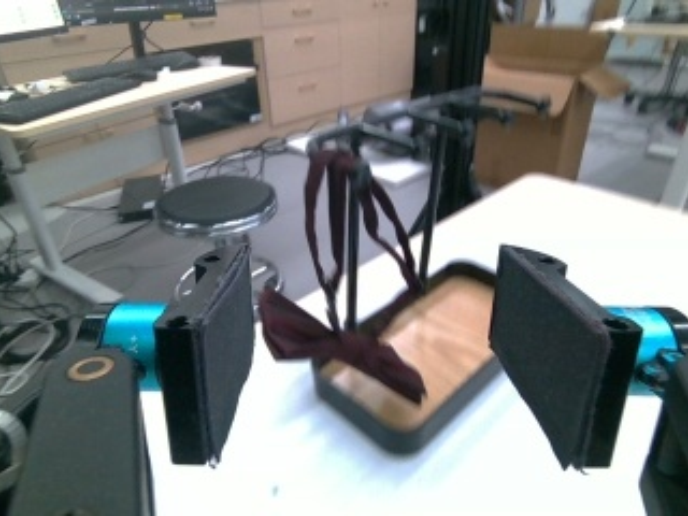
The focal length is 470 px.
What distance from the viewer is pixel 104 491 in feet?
0.149

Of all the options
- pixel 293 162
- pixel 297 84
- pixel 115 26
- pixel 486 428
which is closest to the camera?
pixel 486 428

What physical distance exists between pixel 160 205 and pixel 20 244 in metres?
1.105

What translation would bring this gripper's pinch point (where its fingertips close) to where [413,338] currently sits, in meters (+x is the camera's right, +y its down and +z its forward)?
(0.051, 0.059, 0.274)

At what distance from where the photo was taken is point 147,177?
2.378 metres

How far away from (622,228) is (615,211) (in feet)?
0.164

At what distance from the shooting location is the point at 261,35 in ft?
8.612

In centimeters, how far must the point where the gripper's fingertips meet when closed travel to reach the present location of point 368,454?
22.9

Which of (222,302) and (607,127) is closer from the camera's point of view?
(222,302)

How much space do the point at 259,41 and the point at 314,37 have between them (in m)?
0.402

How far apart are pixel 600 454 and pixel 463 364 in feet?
0.972

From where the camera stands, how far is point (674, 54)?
133.86 inches

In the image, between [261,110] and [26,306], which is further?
[261,110]

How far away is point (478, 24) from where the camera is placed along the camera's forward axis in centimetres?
127.0

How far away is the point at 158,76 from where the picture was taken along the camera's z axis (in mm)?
1522

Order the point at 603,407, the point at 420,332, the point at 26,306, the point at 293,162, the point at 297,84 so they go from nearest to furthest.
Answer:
the point at 603,407 < the point at 420,332 < the point at 26,306 < the point at 293,162 < the point at 297,84

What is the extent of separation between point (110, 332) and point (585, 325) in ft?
0.254

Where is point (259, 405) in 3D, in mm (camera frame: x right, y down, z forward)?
(-63, 109, 343)

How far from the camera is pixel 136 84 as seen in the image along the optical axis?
54.35 inches

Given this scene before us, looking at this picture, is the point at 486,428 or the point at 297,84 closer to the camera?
the point at 486,428

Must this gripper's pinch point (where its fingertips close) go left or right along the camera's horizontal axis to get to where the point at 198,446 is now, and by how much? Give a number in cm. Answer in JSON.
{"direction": "left", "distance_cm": 2.9}

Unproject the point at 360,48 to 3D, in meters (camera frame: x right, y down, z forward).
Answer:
(0.106, -1.397, 3.108)

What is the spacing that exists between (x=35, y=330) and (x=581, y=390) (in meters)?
1.657

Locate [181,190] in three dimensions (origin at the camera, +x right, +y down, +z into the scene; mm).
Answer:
(-441, -184, 1254)

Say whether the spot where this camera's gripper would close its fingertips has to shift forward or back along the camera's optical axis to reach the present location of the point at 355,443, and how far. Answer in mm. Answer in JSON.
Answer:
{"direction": "forward", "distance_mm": 201}

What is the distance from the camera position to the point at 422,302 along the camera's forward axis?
0.428 m

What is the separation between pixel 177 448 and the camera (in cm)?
7.3
